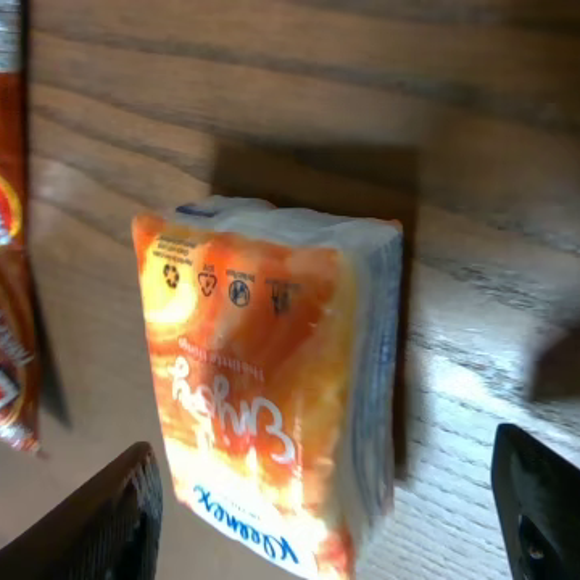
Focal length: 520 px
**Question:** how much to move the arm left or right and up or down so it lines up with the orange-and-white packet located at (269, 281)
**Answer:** Move 0.007 m left and 0.035 m up to align with the orange-and-white packet located at (269, 281).

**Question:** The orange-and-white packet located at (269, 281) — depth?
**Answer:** It's roughly 0.090 m from the lens.

